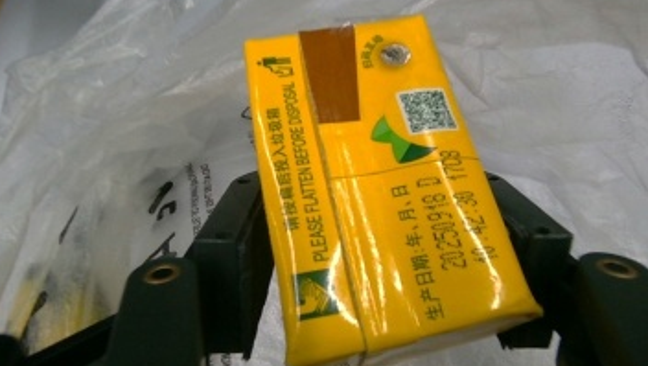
Q: For this image, determine the depth of the spot at (x=76, y=133).
A: Approximately 0.140m.
Q: Which has more distance from the camera: the spot at (x=315, y=192) or the spot at (x=453, y=363)?
A: My answer is the spot at (x=453, y=363).
Q: Depth reading at the spot at (x=48, y=162)?
A: I'd say 0.141m.
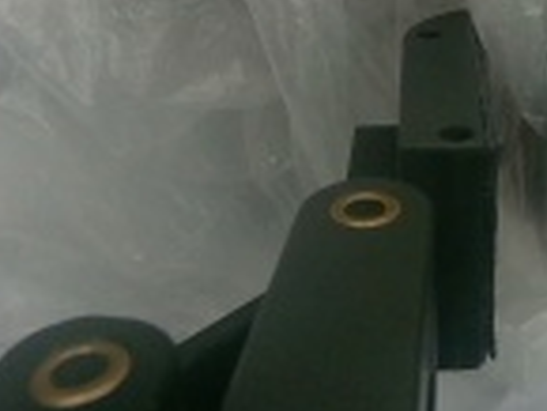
Q: For this image, determine the depth of the spot at (x=103, y=137).
A: Approximately 0.123m.
Q: Which has more distance from the camera: the spot at (x=175, y=409) or the spot at (x=92, y=103)?
A: My answer is the spot at (x=92, y=103).
Q: Depth reading at the spot at (x=160, y=216)?
A: I'd say 0.122m.
